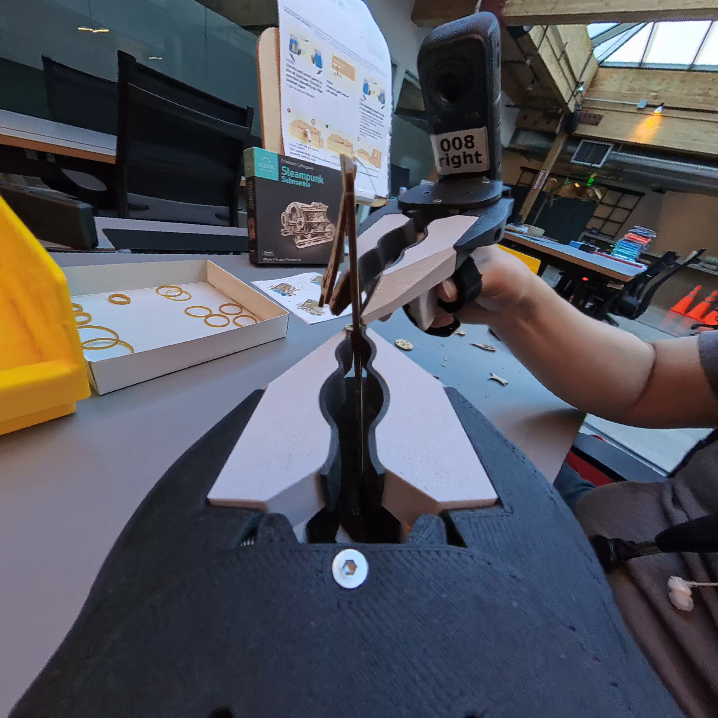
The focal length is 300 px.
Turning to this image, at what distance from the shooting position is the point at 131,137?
975mm

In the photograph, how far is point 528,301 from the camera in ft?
0.907

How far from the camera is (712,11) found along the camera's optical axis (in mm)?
2692

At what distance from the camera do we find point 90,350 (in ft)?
0.857

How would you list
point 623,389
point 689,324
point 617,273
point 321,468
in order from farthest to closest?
point 689,324
point 617,273
point 623,389
point 321,468

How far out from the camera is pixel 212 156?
118.2cm

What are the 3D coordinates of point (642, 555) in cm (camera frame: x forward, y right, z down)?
(25.2, 23.7, 16.5)

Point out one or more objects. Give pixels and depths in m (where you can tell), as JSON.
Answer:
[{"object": "yellow bin", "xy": [31, 330]}, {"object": "kit box", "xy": [291, 217], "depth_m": 0.531}, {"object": "instruction stand", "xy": [334, 85], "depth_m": 0.581}]

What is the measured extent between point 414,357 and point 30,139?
1.647 metres

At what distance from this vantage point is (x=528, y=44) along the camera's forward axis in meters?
4.595

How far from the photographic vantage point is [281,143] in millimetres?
540

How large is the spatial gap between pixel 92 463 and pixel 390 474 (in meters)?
0.212

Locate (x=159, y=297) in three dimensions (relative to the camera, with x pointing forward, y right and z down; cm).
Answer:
(36.1, -23.9, -7.3)

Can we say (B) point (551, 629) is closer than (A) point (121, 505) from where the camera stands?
Yes

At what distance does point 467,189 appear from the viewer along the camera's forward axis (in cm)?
21.1

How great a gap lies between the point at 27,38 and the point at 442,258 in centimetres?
424.1

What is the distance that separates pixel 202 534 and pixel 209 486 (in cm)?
1.1

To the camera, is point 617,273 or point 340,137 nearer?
point 340,137
